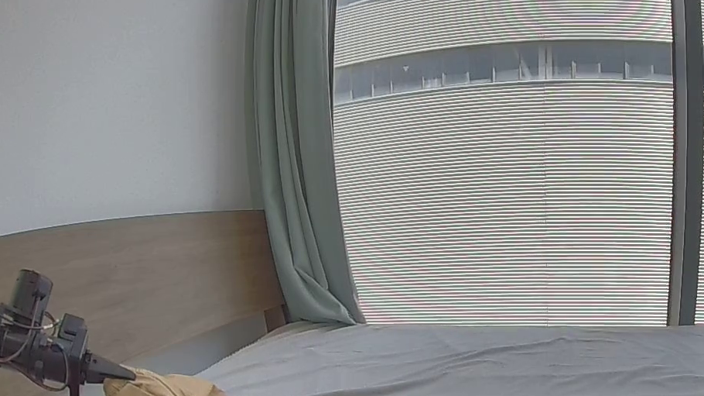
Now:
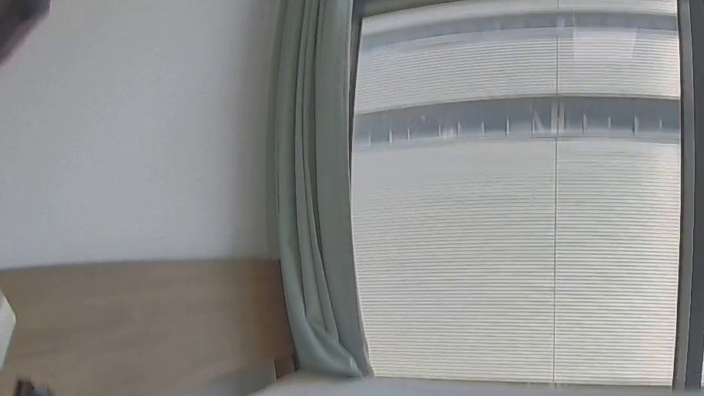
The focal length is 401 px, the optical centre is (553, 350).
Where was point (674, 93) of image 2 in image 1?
[665, 38]
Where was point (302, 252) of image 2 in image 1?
[289, 203]
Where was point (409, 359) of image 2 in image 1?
[401, 305]
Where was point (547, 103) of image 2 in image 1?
[534, 49]
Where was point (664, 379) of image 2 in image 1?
[658, 321]
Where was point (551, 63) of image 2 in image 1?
[539, 6]
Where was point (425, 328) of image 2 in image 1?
[416, 275]
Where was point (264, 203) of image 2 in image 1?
[249, 157]
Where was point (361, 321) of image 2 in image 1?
[351, 270]
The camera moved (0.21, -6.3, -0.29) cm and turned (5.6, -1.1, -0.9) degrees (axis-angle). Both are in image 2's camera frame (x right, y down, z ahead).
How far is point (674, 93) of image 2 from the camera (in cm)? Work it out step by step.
In image 1: (665, 38)
Lens distortion: too large to triangulate
Depth by eye ≈ 138.2 cm
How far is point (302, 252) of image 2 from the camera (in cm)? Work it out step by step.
In image 1: (289, 203)
Lens distortion: too large to triangulate
Depth by eye ≈ 134.8 cm
